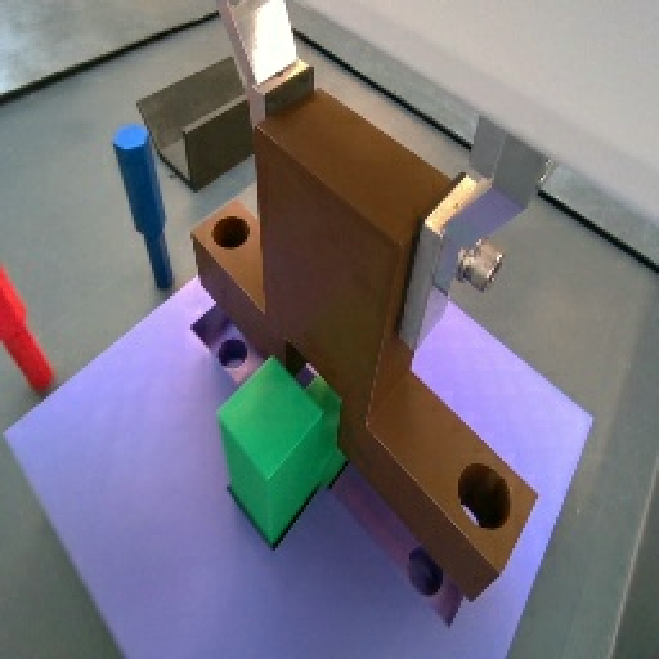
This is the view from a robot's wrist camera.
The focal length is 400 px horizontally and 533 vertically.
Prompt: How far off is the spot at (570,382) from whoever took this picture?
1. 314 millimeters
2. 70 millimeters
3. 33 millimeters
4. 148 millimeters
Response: 1

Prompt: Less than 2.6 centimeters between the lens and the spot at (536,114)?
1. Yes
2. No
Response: 2

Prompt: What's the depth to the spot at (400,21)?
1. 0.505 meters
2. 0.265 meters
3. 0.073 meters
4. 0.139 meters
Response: 3

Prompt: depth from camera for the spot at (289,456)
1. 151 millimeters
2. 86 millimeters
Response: 1

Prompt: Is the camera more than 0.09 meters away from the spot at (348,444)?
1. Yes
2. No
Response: 1

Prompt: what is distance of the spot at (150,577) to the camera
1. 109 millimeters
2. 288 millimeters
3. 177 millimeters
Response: 3

